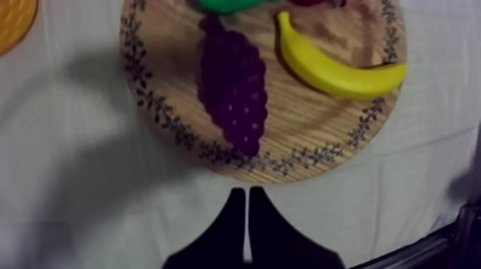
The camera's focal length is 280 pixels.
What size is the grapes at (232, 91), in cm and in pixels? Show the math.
Actual span ~ 10.6 cm
Edges: (232, 31), (232, 146)
Span in pixels = 146 - 31 = 115 px
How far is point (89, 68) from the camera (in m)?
0.263
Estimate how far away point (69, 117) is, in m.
0.270
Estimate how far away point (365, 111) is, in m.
0.296
